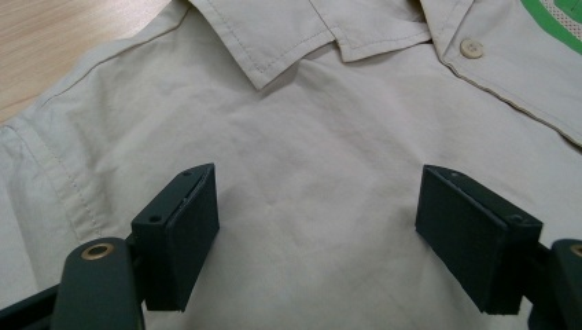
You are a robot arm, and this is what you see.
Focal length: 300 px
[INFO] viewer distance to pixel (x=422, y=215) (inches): 3.5
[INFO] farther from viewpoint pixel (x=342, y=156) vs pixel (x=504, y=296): pixel (x=342, y=156)
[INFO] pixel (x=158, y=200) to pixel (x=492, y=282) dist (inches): 2.9
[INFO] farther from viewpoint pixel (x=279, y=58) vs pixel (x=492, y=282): pixel (x=279, y=58)
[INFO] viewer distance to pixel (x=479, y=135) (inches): 4.3
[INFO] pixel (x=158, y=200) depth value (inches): 2.7
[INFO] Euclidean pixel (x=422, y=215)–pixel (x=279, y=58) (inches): 3.2
